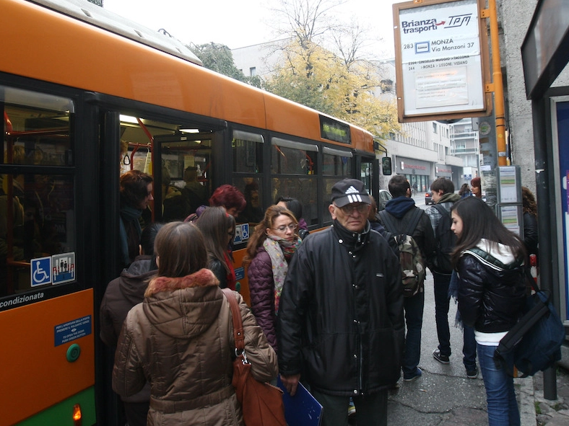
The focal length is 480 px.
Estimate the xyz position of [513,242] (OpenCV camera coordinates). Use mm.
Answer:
(1497, 194, 3128)

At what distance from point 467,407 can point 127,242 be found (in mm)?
3306

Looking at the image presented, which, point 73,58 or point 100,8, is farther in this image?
point 100,8

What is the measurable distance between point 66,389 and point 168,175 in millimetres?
3002

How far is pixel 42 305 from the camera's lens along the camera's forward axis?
103 inches

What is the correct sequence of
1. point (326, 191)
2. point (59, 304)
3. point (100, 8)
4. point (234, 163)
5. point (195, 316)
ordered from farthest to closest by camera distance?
1. point (326, 191)
2. point (234, 163)
3. point (100, 8)
4. point (59, 304)
5. point (195, 316)

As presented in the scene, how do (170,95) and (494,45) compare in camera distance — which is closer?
(170,95)

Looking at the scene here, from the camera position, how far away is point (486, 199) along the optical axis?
5.16 meters

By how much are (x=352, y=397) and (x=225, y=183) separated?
240 cm

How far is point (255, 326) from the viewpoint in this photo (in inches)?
93.3

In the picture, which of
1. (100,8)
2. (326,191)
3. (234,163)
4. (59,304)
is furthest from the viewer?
(326,191)

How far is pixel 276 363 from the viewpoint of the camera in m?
2.34

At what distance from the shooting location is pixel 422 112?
245 inches

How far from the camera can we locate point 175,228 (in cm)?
224

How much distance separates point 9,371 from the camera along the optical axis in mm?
2397

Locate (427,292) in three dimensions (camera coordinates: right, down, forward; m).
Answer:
(2.75, 1.53, 9.17)

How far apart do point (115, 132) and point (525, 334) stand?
298 cm

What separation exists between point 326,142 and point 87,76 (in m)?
4.42

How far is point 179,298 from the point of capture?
2100 mm

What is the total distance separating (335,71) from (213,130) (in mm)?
23918

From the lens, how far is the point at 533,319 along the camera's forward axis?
121 inches

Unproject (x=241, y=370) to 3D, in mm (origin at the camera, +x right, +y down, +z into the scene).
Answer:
(-204, 747, 2263)

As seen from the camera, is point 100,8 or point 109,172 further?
point 100,8
